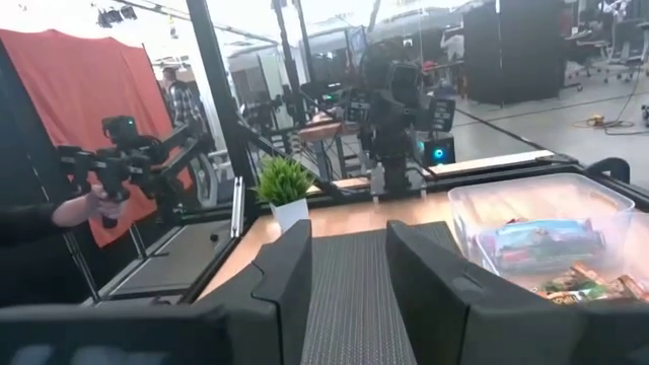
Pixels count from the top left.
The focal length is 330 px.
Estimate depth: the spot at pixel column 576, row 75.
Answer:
About 4.429m from the camera.
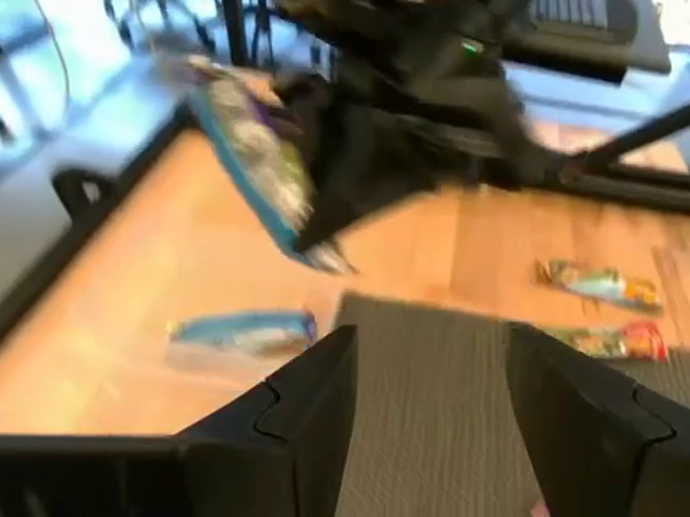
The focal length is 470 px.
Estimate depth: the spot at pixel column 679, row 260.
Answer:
About 0.518m from the camera.
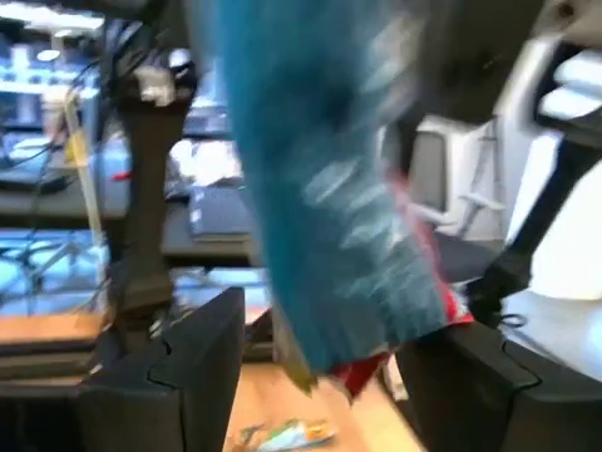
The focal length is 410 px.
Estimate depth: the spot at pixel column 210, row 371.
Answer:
About 0.062m from the camera.
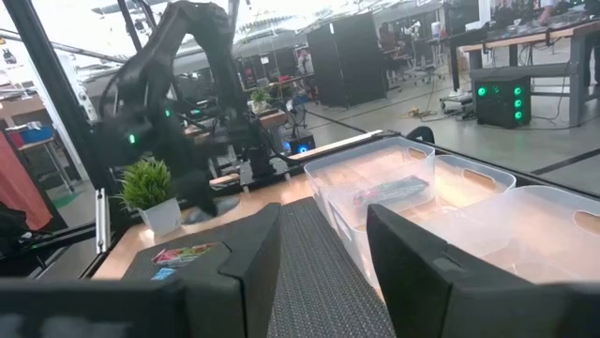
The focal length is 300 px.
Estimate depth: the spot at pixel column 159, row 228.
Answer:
About 0.622m from the camera.
